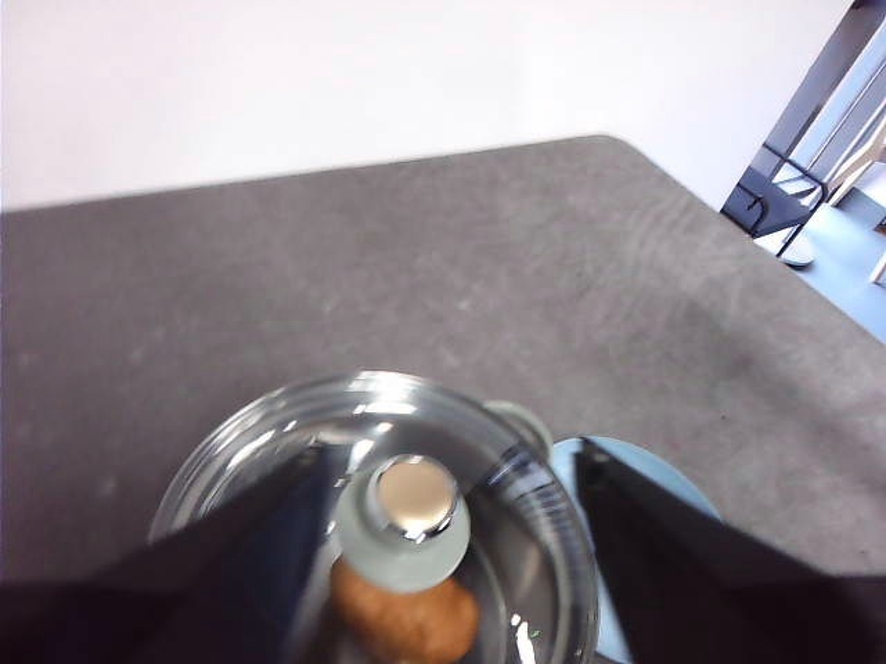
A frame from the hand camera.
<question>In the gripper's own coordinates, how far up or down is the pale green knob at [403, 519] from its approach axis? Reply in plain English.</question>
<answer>The pale green knob at [403, 519] is 11.9 cm down.</answer>
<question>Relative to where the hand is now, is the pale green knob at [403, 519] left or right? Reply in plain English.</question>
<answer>Left!</answer>
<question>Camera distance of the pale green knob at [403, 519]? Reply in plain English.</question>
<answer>Close to 30.3 cm.</answer>
